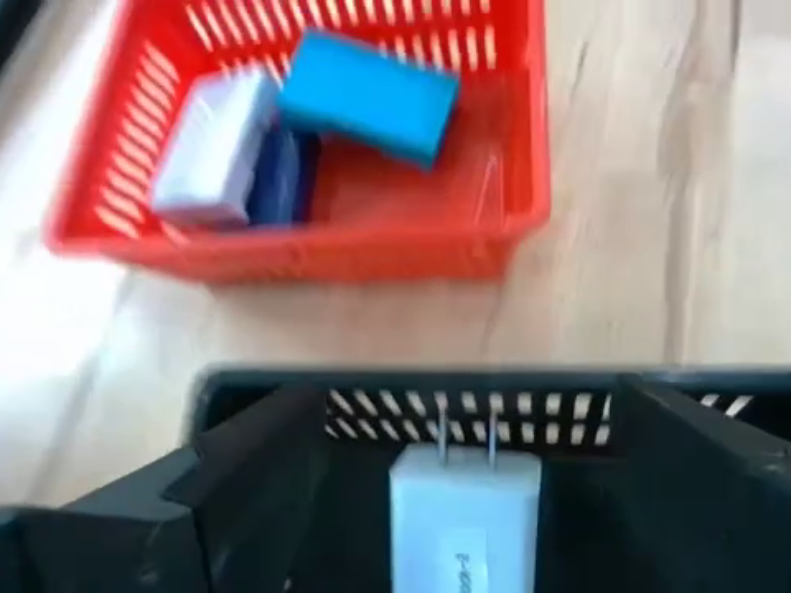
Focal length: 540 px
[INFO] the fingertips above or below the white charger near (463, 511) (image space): above
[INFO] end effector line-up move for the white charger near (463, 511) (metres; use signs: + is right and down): (0.00, 0.04)
